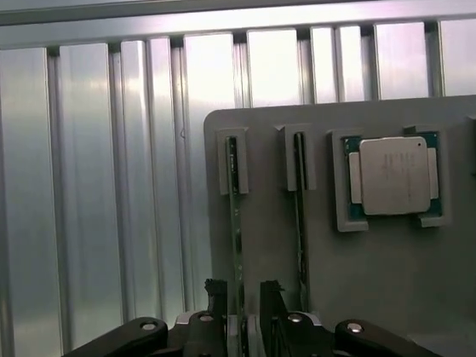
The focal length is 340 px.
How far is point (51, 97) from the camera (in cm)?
21.4
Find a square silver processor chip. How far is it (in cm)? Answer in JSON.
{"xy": [395, 188], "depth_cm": 18.5}
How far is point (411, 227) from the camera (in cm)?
19.7
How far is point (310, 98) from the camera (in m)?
0.21
